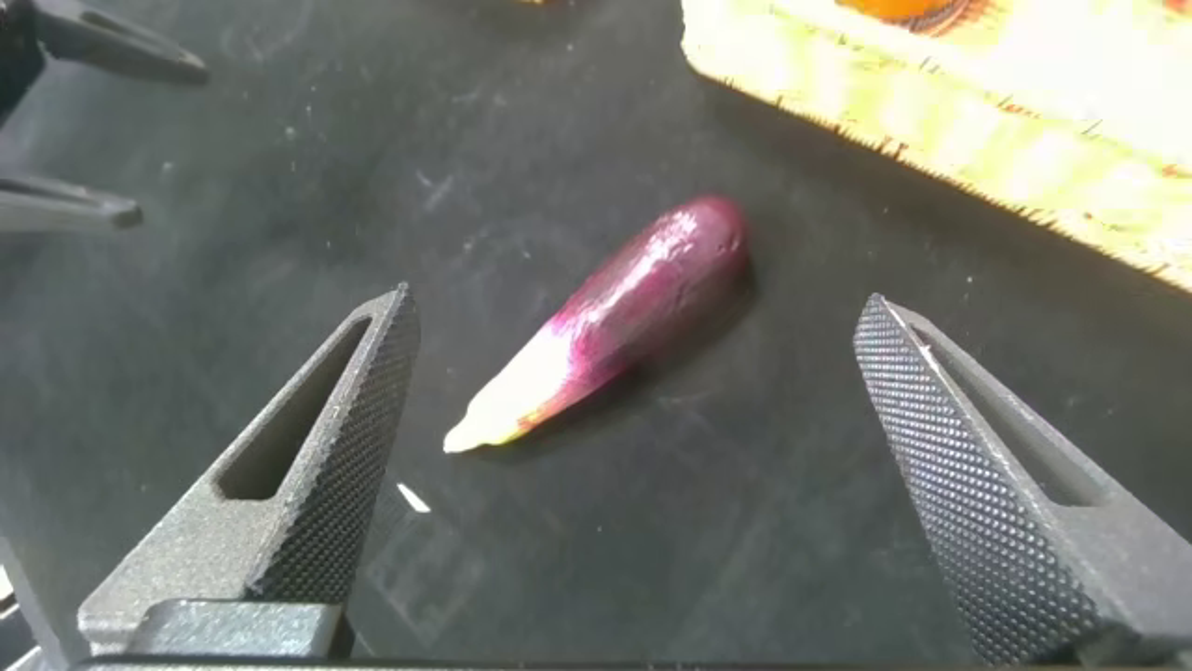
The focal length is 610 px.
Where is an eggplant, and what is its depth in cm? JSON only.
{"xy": [615, 319], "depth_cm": 25.7}
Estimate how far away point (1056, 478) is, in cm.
8.8
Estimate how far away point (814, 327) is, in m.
0.268
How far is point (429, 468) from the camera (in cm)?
29.6
